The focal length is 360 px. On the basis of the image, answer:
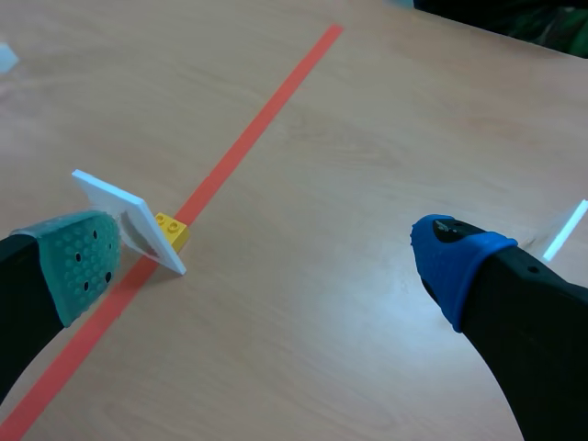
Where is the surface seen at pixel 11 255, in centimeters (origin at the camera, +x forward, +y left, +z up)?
(7.9, 6.4, -0.8)

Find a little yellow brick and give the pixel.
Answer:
[171,230]

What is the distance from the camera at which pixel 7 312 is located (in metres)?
0.079

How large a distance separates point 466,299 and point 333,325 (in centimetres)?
23.6

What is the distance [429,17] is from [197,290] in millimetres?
504

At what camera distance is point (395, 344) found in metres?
0.306

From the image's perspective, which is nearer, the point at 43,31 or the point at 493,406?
the point at 493,406

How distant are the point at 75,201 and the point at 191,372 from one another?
22.1cm

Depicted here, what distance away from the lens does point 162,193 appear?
0.380 m

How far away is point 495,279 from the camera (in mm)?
80

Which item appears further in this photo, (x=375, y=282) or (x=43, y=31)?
(x=43, y=31)

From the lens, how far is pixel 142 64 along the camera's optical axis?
47.9 centimetres

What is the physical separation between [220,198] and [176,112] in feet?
0.467

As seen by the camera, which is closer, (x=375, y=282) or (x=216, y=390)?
(x=216, y=390)

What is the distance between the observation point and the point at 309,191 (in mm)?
381

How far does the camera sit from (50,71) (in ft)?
1.542

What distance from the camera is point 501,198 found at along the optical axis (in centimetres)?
37.6

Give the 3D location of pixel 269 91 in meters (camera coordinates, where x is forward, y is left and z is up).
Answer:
(0.456, 0.038, 0.162)
